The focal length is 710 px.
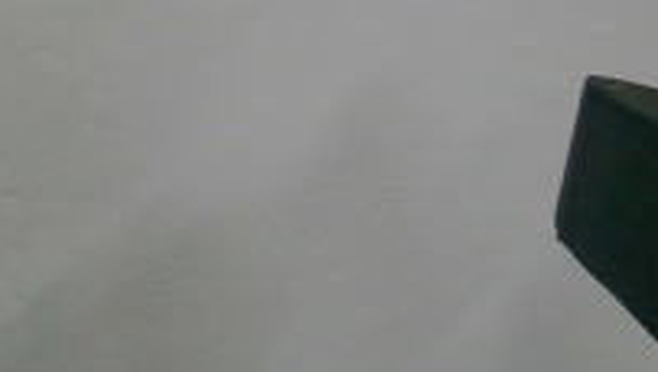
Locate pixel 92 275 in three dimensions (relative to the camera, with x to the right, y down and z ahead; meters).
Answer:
(-0.045, 0.017, 0.130)

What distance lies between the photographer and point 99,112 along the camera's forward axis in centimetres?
14.3

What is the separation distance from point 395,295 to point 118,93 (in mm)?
70

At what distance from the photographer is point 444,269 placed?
148 mm

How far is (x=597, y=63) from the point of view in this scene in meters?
0.179

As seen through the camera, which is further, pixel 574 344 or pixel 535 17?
pixel 535 17

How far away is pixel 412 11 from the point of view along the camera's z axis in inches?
6.82

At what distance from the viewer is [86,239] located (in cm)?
13.2

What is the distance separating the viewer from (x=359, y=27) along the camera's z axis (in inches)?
6.61

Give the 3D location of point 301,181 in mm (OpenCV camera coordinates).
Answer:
(-6, -1, 148)

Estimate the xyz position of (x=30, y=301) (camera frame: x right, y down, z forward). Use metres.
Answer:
(-0.055, 0.021, 0.125)

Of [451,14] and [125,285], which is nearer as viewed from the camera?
[125,285]

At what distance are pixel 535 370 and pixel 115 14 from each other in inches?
4.47

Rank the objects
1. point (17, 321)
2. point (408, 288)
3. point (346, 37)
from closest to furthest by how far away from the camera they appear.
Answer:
point (17, 321) → point (408, 288) → point (346, 37)

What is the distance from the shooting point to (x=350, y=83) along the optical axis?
161 millimetres

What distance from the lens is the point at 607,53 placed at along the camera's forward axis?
18.1cm

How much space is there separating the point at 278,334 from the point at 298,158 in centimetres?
3.7

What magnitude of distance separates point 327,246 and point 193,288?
2.8cm

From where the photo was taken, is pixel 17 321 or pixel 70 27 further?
pixel 70 27

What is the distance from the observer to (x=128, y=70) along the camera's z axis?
0.149m

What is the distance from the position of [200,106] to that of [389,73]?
44mm

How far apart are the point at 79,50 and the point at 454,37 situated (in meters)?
0.088

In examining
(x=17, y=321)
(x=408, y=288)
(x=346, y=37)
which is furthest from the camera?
(x=346, y=37)
